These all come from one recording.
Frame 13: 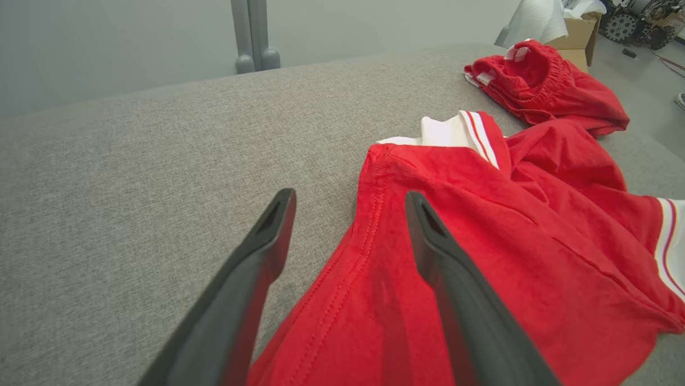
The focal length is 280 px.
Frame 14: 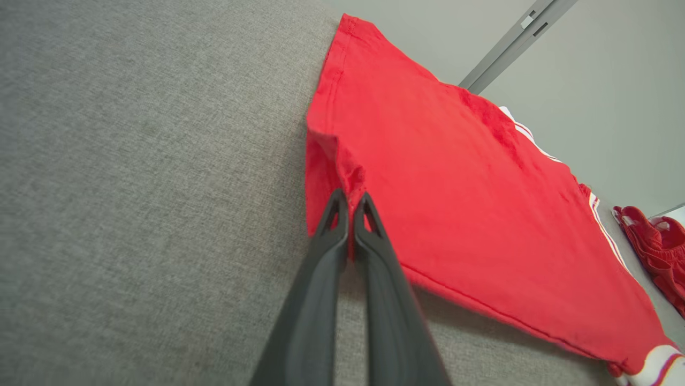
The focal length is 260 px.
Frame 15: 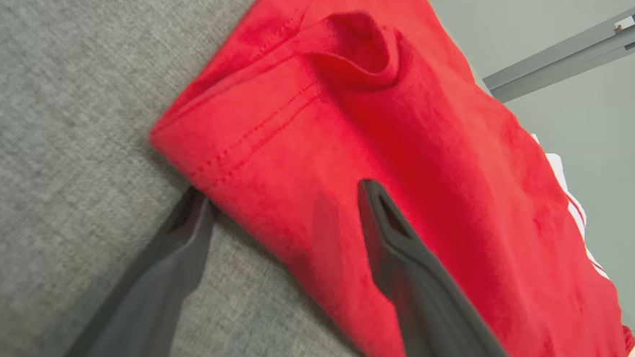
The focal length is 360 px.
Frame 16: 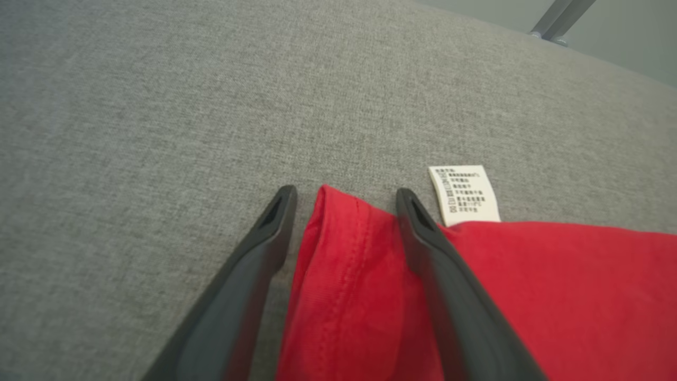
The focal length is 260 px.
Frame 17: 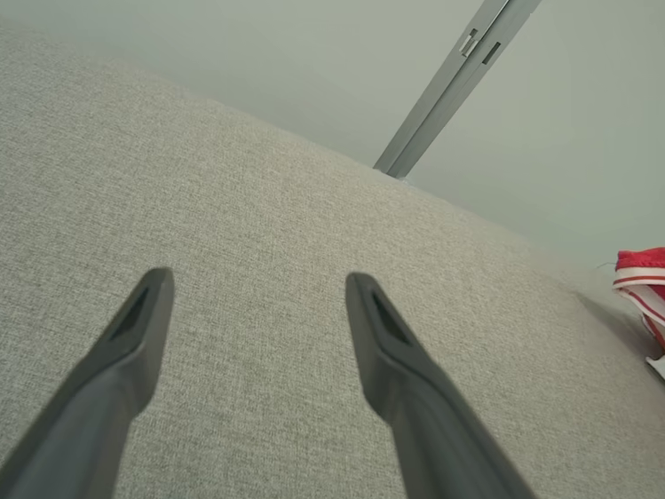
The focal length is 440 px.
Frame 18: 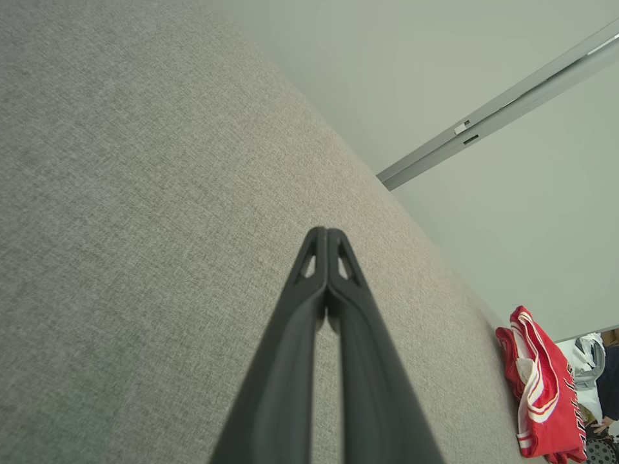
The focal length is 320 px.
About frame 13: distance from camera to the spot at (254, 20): 50 centimetres
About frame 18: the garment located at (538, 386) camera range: 39 centimetres
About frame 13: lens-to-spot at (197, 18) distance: 43 centimetres
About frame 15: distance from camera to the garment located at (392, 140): 14 centimetres
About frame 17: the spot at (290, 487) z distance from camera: 17 centimetres
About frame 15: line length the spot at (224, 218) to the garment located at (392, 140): 7 centimetres
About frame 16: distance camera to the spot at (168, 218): 8 centimetres
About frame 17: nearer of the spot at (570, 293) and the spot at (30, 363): the spot at (30, 363)
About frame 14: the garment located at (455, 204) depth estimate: 19 centimetres
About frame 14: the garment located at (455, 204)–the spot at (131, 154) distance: 20 centimetres
